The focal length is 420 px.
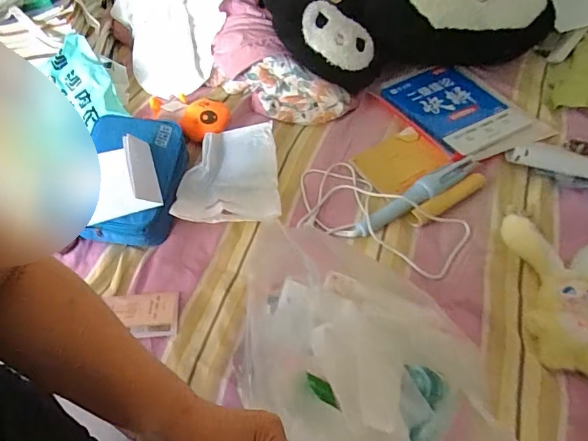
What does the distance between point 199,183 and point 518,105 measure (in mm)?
803

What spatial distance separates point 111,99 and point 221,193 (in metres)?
0.417

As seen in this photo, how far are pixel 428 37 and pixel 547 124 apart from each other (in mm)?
342

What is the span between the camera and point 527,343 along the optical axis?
712 mm

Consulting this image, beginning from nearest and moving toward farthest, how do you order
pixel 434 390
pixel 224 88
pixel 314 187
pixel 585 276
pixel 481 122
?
pixel 434 390
pixel 585 276
pixel 314 187
pixel 481 122
pixel 224 88

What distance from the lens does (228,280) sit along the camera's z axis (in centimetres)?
79.8

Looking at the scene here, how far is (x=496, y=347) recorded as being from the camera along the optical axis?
0.715 meters

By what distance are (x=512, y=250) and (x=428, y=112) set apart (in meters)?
0.429

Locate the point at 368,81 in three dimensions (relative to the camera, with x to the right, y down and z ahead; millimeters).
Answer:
(187, -354, 1104)

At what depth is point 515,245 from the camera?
0.819m

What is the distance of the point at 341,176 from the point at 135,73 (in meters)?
0.712

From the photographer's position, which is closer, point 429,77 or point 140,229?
point 140,229

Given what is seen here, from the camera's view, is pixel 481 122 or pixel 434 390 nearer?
pixel 434 390

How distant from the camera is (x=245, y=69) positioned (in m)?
1.117

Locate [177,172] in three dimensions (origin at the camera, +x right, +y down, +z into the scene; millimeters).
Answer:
(-255, -106, 900)

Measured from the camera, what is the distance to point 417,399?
22.25 inches

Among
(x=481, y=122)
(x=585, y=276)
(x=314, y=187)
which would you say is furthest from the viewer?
(x=481, y=122)

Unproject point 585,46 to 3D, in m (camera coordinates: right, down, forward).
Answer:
(0.749, -0.451, 1.183)

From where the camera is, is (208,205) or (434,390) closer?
(434,390)

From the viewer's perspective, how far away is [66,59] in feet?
3.559

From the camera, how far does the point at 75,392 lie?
331mm

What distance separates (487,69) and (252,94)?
2.122 feet

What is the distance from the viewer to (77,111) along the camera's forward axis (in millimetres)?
1056
